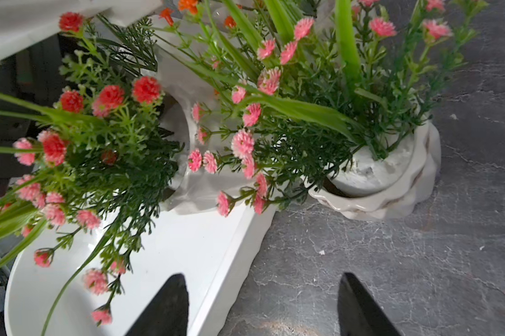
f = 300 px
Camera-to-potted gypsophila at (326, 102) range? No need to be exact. 14 cm
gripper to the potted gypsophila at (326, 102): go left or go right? right
